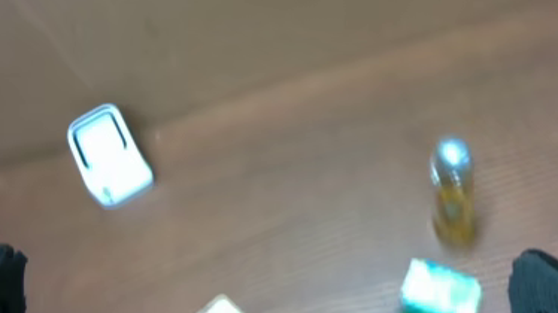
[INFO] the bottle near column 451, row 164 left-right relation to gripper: right
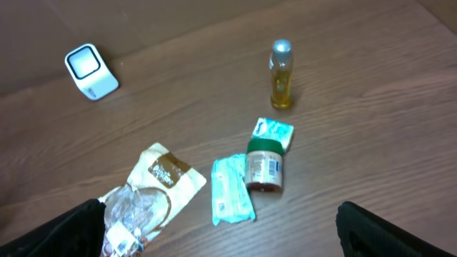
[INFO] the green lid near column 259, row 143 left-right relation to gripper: right
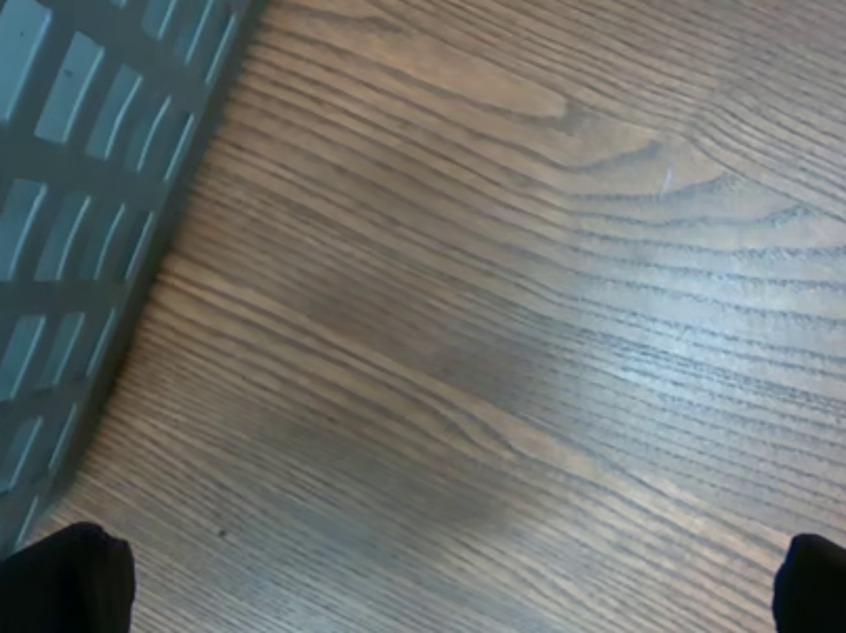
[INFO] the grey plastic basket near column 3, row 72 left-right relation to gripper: left
